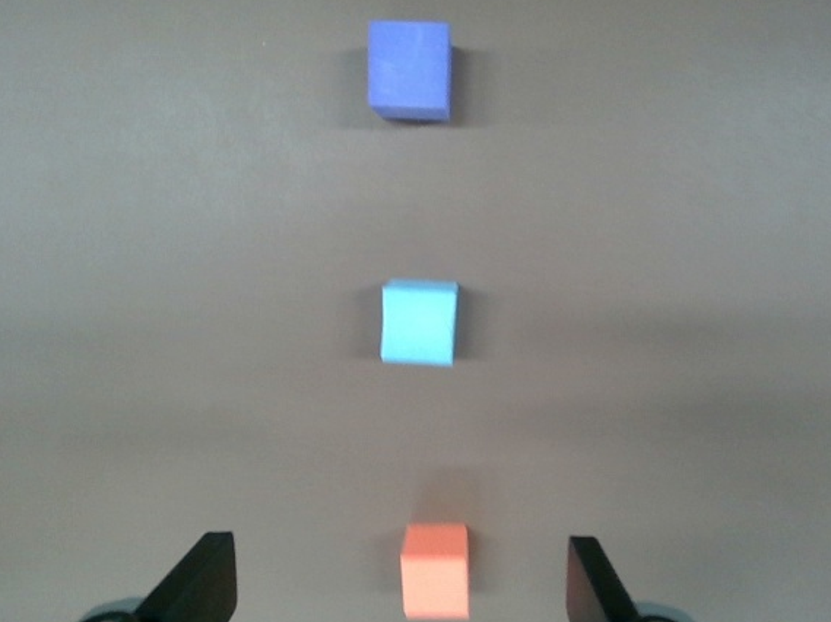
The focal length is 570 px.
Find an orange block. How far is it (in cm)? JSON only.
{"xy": [434, 570], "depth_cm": 52.6}
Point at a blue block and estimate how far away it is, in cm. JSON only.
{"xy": [419, 323], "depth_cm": 47.2}
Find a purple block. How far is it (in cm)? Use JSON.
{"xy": [409, 66], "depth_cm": 42.3}
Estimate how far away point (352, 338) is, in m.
0.537
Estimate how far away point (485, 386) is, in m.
0.541
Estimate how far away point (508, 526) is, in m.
0.573
